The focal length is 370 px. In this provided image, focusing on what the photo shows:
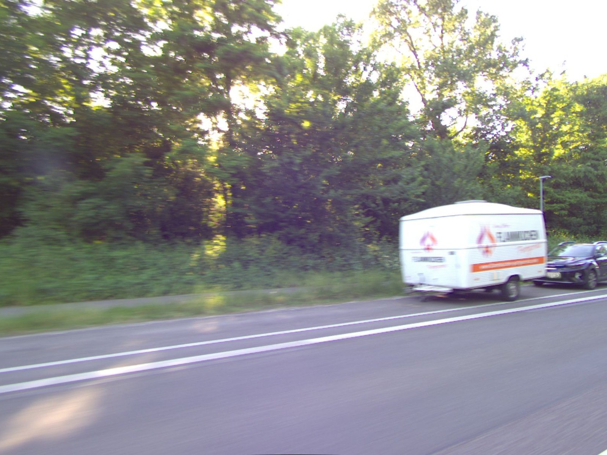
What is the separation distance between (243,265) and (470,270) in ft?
25.0

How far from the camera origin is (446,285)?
9108 millimetres

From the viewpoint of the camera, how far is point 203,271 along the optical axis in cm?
1195

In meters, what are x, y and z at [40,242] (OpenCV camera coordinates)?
(-7.95, 0.43, 11.15)

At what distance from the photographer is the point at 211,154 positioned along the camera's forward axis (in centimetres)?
1435

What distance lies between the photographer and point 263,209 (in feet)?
46.0

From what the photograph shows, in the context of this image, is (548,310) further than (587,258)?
No

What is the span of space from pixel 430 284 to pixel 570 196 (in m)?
28.5

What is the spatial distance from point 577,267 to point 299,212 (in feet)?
30.9

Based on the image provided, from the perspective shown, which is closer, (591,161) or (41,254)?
(41,254)

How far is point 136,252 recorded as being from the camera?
1176 centimetres

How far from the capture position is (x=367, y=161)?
46.9ft

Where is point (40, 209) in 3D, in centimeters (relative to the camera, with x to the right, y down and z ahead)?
(-844, -56, 1184)

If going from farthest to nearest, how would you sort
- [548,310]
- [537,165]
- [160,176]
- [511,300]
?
[537,165]
[160,176]
[511,300]
[548,310]

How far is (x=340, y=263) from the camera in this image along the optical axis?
1575 centimetres

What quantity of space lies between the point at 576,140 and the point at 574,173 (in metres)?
4.15

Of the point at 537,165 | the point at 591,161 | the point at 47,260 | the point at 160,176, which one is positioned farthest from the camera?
the point at 591,161

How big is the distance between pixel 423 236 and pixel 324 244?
6588 millimetres

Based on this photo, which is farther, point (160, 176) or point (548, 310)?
point (160, 176)

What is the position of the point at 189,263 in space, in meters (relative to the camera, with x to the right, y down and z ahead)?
(-3.72, 1.13, 12.07)

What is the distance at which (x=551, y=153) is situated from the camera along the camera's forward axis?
1403 inches

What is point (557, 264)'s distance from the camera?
38.9 ft

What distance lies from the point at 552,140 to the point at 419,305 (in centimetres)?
3148
